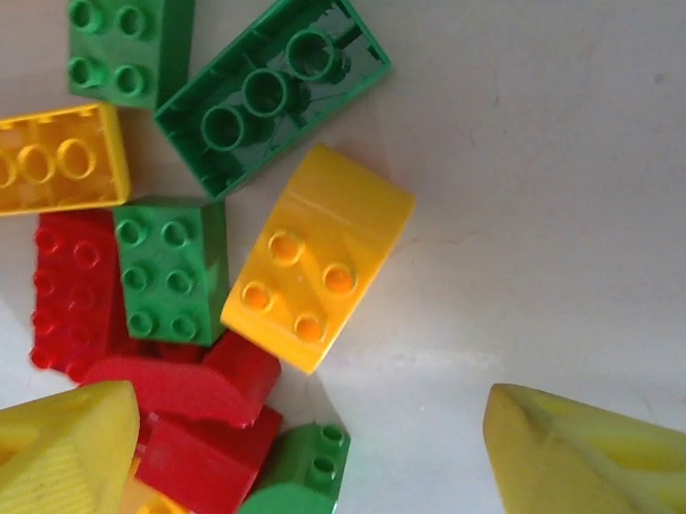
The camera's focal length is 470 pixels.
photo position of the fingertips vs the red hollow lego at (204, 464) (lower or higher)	Higher.
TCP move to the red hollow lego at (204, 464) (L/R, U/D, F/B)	Left 3.6 cm; down 6.6 cm; forward 3.6 cm.
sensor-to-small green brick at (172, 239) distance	14.8 cm.
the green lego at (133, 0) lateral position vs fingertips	Left 5.2 cm.
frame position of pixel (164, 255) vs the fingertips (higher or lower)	Higher.
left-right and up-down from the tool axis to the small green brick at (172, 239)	Left 4.4 cm; up 0.5 cm.
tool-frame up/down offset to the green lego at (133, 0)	Up 7.4 cm.
